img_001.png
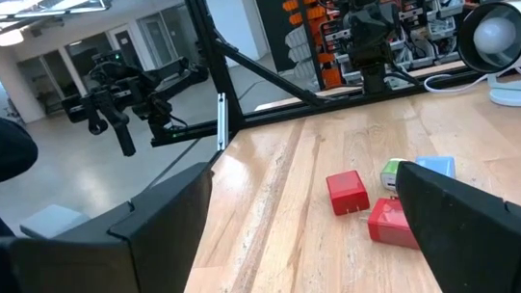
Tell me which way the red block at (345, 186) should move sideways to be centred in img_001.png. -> left
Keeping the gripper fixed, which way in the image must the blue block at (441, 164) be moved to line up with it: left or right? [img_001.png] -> left
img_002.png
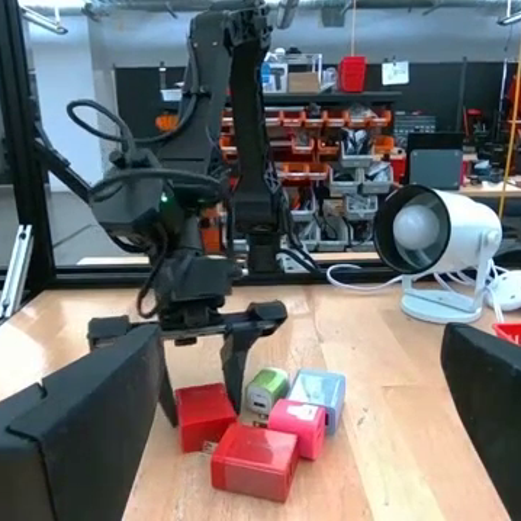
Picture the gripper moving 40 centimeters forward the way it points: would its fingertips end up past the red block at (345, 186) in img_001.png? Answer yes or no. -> yes
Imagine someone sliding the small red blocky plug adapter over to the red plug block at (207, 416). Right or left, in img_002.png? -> left
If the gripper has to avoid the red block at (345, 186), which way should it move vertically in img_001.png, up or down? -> up
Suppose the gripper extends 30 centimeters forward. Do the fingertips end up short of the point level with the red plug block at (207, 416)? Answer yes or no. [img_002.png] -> no
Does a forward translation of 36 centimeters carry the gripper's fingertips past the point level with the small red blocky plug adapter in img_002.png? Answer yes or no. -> yes
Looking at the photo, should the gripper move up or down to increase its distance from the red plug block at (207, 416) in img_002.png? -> up
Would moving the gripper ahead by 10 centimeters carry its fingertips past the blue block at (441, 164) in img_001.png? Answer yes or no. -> no
